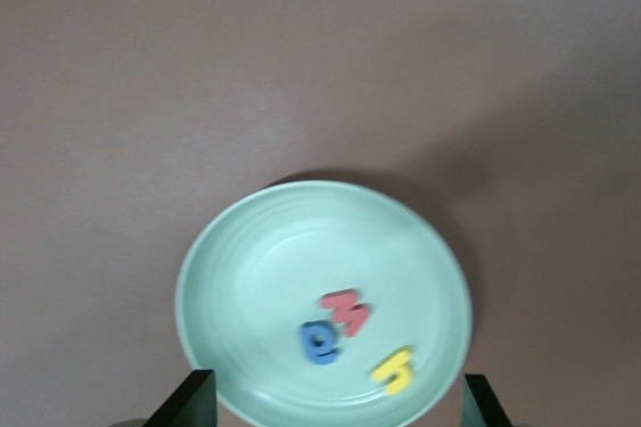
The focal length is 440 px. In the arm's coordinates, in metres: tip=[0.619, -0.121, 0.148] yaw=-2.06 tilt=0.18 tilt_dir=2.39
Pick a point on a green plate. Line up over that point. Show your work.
Green plate: pixel (297, 243)
Going straight down, the gripper lands at: (363, 263)
Gap right in the image ≈ -0.046 m
Gap up in the image ≈ 0.015 m
Image right, in the arm's axes = (cos(yaw), sin(yaw)) = (cos(-2.06), sin(-2.06)) = (-0.470, -0.883)
Image up, in the arm's axes = (-sin(yaw), cos(yaw)) = (0.883, -0.470)
Move = gap right × image right + gap up × image up = -0.046 × (-0.470, -0.883) + 0.015 × (0.883, -0.470) = (0.035, 0.034) m
Target = tip + move = (0.619, -0.121) + (0.035, 0.034) = (0.654, -0.087) m
Length of the move = √(0.035² + 0.034²) = 0.049 m
Lined up already (within 0.02 m)? 0.049 ≥ 0.02, so no
